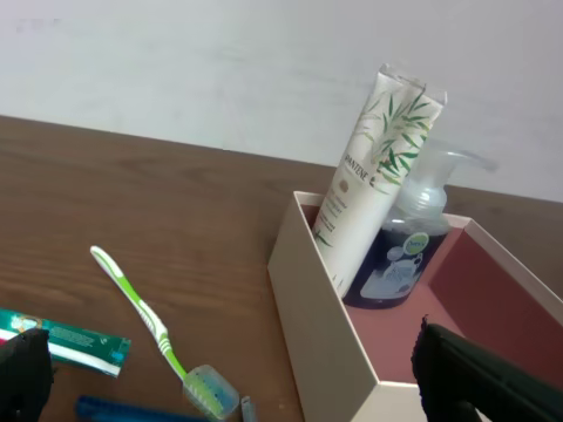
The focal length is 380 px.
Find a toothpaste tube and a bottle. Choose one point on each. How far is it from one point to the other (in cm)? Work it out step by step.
Toothpaste tube: at (86, 347), depth ≈ 25.9 cm
Bottle: at (404, 106), depth ≈ 25.2 cm
Offset in the image plane ≈ 26.9 cm
Depth offset = 25.9 − 25.2 = 0.7 cm
Straight-line distance = √(offset in the image plane² + depth offset²) = √(26.9² + 0.7²) = 26.9 cm
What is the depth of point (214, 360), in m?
0.287
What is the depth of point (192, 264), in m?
0.373
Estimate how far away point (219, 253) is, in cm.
39.6
